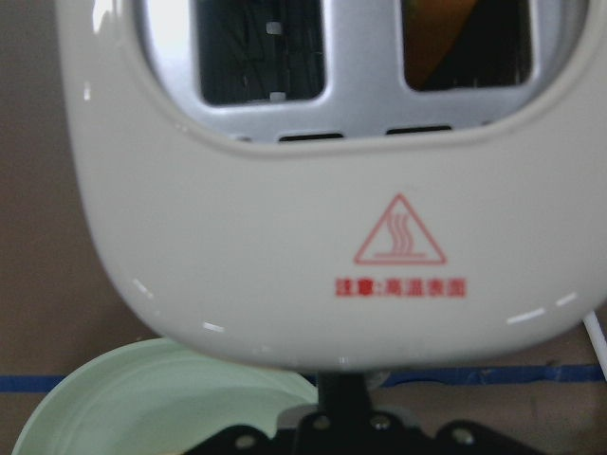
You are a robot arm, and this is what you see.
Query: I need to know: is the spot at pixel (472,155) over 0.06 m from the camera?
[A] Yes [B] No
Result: [A] Yes
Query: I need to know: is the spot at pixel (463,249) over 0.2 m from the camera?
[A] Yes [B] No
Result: [B] No
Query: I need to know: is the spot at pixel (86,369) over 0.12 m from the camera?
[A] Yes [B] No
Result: [A] Yes
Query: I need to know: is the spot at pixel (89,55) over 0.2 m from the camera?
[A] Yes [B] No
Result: [B] No
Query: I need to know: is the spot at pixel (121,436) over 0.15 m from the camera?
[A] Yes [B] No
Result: [A] Yes
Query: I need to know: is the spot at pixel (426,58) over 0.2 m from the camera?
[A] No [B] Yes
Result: [A] No
